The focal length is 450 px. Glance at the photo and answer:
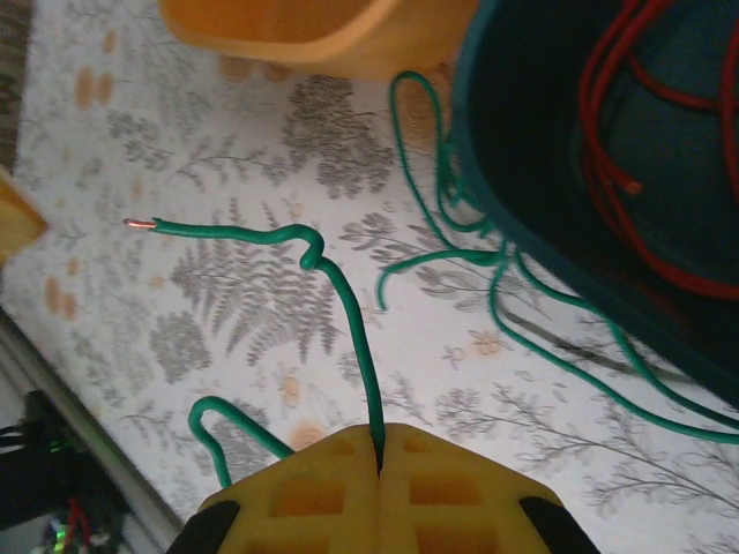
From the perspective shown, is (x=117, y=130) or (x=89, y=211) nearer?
(x=117, y=130)

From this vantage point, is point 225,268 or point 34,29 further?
point 34,29

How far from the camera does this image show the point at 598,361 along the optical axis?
16.5 centimetres

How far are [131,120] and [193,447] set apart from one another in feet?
0.839

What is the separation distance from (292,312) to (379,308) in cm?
5.9

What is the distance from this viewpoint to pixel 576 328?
0.170 meters

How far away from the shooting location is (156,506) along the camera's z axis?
34.0 cm

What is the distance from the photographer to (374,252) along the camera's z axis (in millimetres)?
222

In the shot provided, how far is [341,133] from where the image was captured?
23.4cm

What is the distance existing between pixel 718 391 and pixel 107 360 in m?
0.417

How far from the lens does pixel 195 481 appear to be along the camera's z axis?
0.310m

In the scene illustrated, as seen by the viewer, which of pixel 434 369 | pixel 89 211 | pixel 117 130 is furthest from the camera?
pixel 89 211

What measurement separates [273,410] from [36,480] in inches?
10.49

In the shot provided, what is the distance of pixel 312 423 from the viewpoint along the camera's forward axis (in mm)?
248

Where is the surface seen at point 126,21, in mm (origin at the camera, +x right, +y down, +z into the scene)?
(-198, -205, 358)

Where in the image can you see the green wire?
[346, 300]

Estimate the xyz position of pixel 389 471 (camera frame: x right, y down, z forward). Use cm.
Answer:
(0.3, 3.1, 7.1)

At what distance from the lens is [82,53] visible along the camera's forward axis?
40.3 cm
